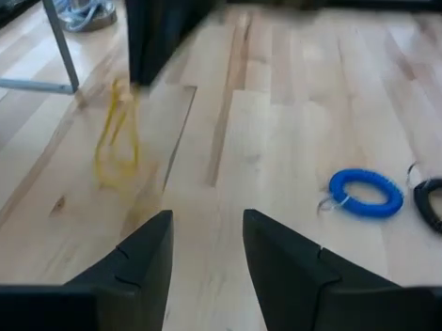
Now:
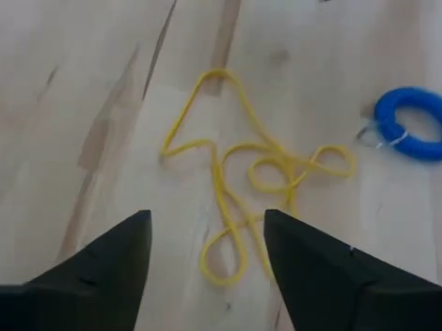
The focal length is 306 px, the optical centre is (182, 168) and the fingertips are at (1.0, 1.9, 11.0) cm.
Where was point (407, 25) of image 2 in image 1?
[347, 128]
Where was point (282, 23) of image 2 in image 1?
[256, 136]
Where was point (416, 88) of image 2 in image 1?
[357, 168]
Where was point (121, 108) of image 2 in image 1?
[148, 199]
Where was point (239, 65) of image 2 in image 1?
[228, 166]
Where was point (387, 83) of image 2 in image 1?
[337, 167]
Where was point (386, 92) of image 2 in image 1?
[336, 173]
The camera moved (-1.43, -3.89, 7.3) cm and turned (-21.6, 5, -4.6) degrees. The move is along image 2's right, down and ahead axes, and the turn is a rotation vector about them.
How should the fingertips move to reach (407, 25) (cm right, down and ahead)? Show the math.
Same point in image 1: (347, 128)
Lens distortion: small
With the camera's turn undone = (347, 128) rotated by (21.6, -5, 4.6) degrees = (339, 18)
Parallax in x = 339 - 407 = -68 px
Pixels from centre = 339 - 182 = 157 px
Depth = (focal length × move right - pixels from centre × move ahead) / parallax = (306 × (-1.43) - 157 × 7.3) / (-68) = (-437.58 - 1146.1) / (-68) = -1583.68 / (-68) = 23.3 cm
Right of the camera ≈ 17.4 cm
Down from the camera ≈ -11.0 cm
From the fingertips = (right, down, depth) - fingertips = (17.4, -11.0, 23.3) - (1.0, 1.9, 11.0) = (16.4, -12.9, 12.3) cm
Between the fingers? no
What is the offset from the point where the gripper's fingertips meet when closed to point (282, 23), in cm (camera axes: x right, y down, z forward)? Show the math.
Same point in image 1: (256, 136)
Lens distortion: small
With the camera's turn undone = (256, 136) rotated by (21.6, -5, 4.6) degrees = (242, 16)
Parallax in x = 242 - 282 = -40 px
Pixels from centre = 242 - 182 = 60 px
Depth = (focal length × move right - pixels from centre × move ahead) / parallax = (306 × (-1.43) - 60 × 7.3) / (-40) = (-437.58 - 438) / (-40) = -875.58 / (-40) = 21.9 cm
Right of the camera ≈ 7.3 cm
Down from the camera ≈ -10.5 cm
From the fingertips = (right, down, depth) - fingertips = (7.3, -10.5, 21.9) - (1.0, 1.9, 11.0) = (6.3, -12.4, 10.9) cm
Between the fingers? no
